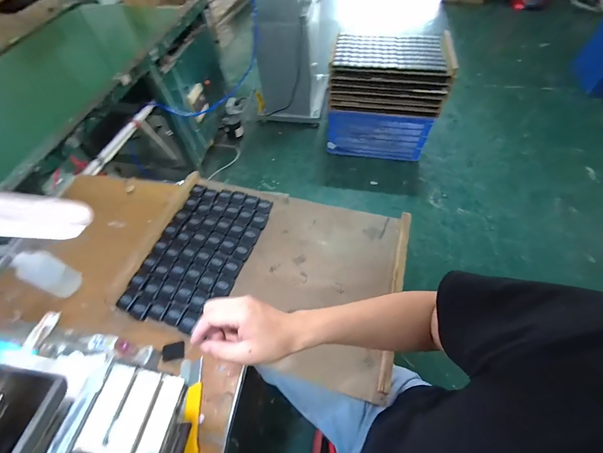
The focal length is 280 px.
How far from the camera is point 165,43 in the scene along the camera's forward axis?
118.4 centimetres

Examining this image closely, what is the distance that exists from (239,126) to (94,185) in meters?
1.196

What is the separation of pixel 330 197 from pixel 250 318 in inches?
50.88

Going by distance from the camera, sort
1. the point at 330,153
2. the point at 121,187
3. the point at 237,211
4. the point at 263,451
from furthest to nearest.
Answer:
the point at 330,153, the point at 263,451, the point at 121,187, the point at 237,211

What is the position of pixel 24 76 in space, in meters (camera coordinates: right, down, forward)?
(-1.765, -0.954, 1.768)

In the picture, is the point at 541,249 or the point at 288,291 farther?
the point at 541,249

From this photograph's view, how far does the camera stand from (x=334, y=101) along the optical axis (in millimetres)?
1539

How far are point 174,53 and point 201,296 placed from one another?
1.185 m

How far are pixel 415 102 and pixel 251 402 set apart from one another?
61.57 inches

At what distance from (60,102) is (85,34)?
1.659 feet

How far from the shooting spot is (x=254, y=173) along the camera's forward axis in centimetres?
175.4

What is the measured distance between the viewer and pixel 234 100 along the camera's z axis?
1.874 meters

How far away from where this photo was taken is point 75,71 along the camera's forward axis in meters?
2.016

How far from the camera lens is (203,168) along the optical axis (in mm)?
1633

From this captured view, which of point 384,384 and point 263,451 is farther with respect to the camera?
point 263,451

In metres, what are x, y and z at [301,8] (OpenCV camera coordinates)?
(0.002, -1.121, 1.442)

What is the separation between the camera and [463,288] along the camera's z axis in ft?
1.073

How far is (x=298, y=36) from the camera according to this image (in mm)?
1505

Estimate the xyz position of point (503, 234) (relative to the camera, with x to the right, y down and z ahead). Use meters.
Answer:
(1.040, 0.039, 1.479)

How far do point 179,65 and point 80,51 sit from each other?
4.275ft

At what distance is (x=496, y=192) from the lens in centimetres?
154.9

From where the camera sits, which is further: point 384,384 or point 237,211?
point 237,211

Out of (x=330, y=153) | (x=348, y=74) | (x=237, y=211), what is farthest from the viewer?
(x=330, y=153)
